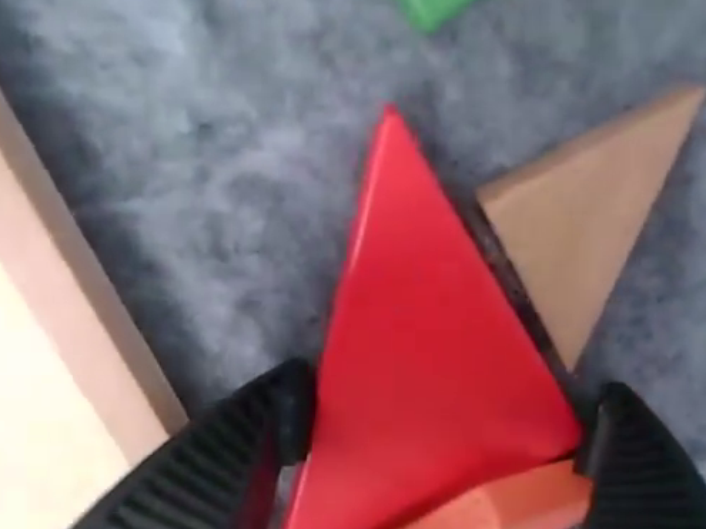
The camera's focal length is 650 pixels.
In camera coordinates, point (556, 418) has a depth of 11 centimeters.
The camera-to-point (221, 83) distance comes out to 10 centimeters.
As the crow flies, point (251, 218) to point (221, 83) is 2 centimeters.
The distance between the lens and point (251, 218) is 11 centimeters.
